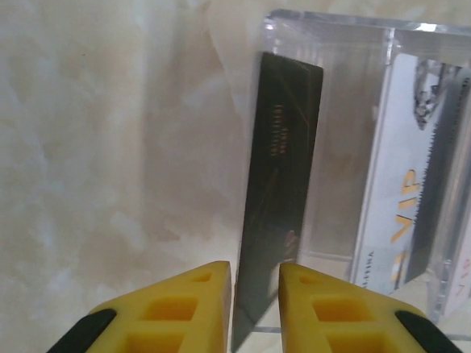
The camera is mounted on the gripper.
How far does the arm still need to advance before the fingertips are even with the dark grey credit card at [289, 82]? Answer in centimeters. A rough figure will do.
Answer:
~2 centimeters.
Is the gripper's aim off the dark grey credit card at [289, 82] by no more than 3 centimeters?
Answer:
No.
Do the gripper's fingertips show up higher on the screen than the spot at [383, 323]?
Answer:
Yes.
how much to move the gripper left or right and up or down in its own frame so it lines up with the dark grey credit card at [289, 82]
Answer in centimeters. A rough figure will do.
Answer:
Right: 1 centimeter, up: 5 centimeters.
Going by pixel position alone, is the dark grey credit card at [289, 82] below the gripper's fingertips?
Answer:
No.
